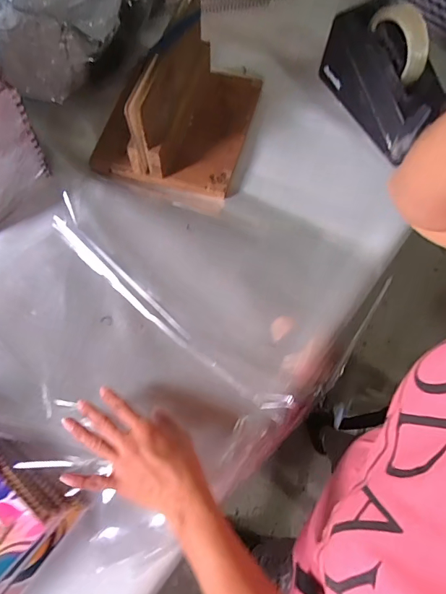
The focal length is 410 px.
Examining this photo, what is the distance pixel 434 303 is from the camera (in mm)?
1189

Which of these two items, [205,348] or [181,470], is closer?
[181,470]

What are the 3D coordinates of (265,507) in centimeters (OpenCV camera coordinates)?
(11.0, 60.6, 114.8)

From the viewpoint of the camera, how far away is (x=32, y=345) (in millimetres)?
487

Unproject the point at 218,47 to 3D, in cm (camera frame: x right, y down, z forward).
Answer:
(-1.5, -38.1, 67.1)

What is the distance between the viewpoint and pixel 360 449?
0.444m

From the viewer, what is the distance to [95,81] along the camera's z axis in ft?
2.112

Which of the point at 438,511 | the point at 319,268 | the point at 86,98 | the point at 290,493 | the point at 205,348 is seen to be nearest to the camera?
the point at 438,511

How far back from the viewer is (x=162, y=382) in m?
0.477

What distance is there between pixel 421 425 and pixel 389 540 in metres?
0.081

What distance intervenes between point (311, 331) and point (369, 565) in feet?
1.032

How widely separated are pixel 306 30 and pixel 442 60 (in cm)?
21.6

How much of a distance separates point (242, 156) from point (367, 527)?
0.489m

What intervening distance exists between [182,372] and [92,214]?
9.66 inches

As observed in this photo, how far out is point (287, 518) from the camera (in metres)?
1.149

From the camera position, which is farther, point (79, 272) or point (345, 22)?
point (345, 22)

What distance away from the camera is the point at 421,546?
20.3cm

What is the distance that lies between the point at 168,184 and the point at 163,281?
14.1cm

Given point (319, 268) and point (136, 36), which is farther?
point (136, 36)

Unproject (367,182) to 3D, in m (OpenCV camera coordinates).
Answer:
(0.183, -0.147, 0.587)

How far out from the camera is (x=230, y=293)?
52.7 centimetres

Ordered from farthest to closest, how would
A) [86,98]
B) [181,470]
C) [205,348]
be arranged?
[86,98] > [205,348] > [181,470]

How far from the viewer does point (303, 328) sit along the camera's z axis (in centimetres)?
51.5
